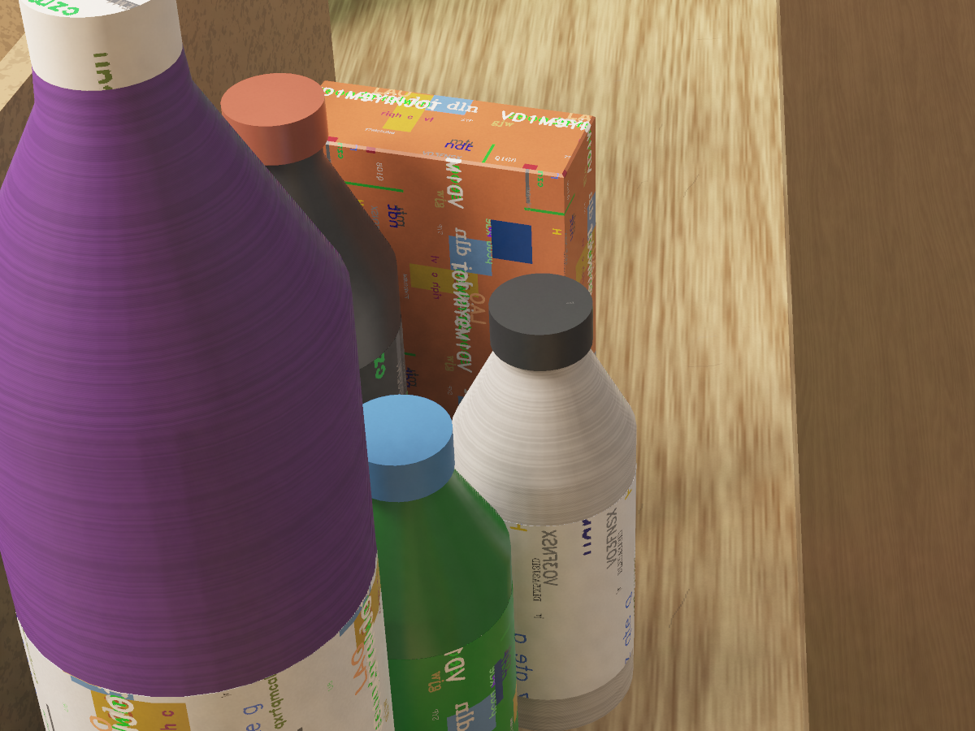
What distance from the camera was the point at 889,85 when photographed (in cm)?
238.1

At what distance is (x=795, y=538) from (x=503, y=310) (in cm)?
19.2

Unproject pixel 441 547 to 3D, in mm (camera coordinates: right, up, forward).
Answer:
(-13, -49, 542)

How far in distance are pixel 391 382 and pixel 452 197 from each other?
6.0 centimetres

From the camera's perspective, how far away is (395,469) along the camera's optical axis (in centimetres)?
52.7

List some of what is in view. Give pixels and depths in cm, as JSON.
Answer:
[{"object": "bottle", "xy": [556, 497], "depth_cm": 58.0}]

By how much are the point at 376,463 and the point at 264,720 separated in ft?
0.298

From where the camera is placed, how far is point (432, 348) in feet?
2.157

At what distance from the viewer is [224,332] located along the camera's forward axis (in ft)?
1.321

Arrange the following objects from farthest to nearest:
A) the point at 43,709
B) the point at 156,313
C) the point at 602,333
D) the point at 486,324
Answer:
1. the point at 602,333
2. the point at 486,324
3. the point at 43,709
4. the point at 156,313

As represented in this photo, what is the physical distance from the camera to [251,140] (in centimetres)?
56.4

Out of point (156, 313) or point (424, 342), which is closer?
point (156, 313)

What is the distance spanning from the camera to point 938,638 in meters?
1.667

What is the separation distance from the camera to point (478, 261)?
2.065 ft

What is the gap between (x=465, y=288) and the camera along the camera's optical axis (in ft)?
2.092

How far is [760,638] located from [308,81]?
24.5 centimetres

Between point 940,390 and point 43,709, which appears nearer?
point 43,709

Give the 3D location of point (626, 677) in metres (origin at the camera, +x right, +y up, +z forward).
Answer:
(0.046, -0.102, 0.649)
